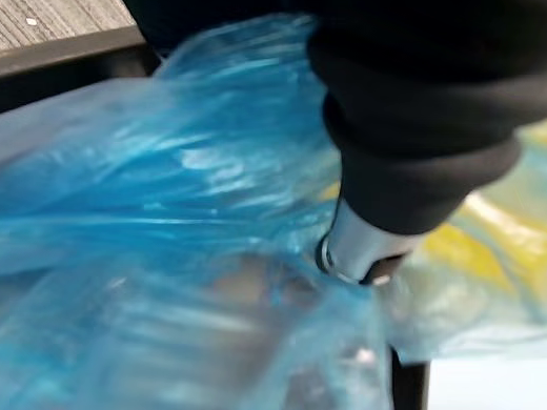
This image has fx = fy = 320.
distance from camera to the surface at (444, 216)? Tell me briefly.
92mm or so.
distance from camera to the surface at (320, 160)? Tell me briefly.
126mm or so.
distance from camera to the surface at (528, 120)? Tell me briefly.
89mm or so.
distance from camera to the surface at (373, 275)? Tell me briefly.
124mm or so.
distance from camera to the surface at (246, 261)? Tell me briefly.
149mm or so.
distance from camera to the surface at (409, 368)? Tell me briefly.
166mm or so.
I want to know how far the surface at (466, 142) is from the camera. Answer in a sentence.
I'd say 69mm.
